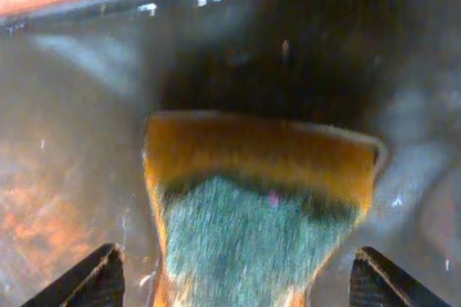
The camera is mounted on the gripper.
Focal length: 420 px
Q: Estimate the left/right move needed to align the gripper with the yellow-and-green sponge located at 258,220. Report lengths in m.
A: It's 0.005 m right.
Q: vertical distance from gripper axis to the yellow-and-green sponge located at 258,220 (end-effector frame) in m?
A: 0.013 m up relative to the gripper axis.
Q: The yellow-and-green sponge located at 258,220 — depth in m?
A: Roughly 0.090 m.
